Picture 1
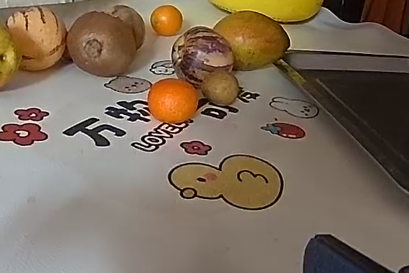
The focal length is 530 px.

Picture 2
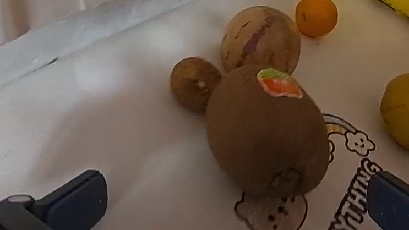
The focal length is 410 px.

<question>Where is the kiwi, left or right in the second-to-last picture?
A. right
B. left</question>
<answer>B</answer>
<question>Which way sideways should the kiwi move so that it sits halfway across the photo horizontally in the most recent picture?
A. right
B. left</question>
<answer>B</answer>
